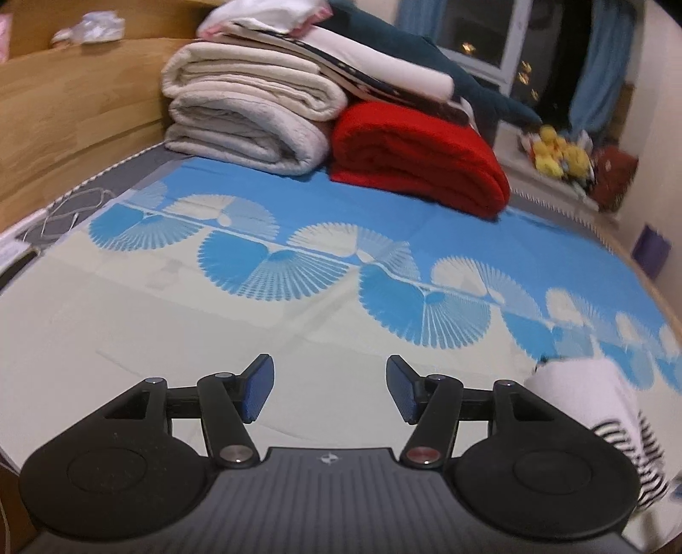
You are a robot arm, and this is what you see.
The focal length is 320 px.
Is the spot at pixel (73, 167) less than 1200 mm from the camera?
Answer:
yes
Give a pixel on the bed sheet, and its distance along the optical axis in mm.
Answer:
(170, 307), 427 mm
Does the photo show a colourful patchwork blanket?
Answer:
no
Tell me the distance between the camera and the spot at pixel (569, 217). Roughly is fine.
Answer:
1240 mm
